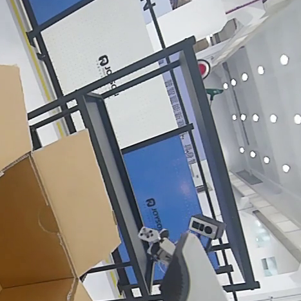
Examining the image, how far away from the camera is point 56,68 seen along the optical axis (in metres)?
3.245

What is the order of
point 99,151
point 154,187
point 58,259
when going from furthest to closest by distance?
point 154,187
point 99,151
point 58,259

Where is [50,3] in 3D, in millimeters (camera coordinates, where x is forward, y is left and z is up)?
(3187, 941, 1444)

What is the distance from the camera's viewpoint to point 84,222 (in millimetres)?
505

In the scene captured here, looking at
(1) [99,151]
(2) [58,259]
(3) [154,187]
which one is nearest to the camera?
(2) [58,259]

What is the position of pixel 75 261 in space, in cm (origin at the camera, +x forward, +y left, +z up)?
(48.7, 11.1, -17.8)

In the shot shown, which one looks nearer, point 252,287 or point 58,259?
point 58,259

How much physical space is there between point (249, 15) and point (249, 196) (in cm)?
305.4

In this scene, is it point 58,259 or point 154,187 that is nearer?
point 58,259

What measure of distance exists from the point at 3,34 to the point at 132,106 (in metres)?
1.308

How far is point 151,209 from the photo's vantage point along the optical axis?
326.1 centimetres

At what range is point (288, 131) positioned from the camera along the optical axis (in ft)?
20.519

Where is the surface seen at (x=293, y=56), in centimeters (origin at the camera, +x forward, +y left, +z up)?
(584.1, -200.5, 132.5)

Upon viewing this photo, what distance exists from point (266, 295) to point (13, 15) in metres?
4.993

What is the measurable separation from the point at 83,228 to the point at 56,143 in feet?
0.481

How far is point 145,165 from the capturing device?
10.526 ft

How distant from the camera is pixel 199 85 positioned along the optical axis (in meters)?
1.032

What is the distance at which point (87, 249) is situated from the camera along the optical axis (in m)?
0.507

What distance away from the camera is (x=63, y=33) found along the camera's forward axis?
3.199 meters

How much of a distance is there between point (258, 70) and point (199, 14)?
6.927ft

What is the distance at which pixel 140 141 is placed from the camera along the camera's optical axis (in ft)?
10.465

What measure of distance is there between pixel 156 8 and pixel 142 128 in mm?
1096
